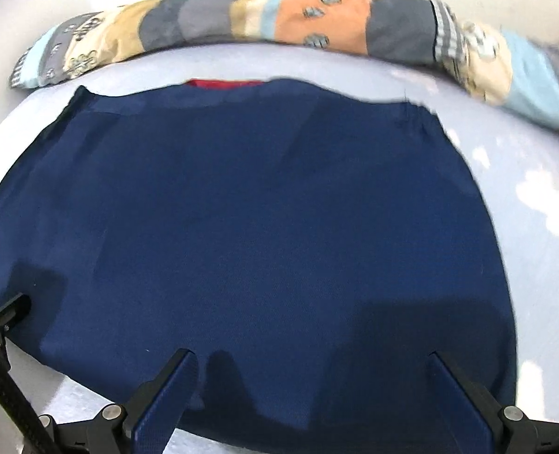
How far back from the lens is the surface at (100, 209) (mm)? 203 mm
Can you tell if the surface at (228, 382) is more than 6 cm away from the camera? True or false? True
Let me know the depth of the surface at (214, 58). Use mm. 455 mm
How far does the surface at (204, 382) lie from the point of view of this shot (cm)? 12.5 cm
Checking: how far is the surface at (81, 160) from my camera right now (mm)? 254 mm
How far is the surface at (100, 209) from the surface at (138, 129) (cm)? 12.0 cm
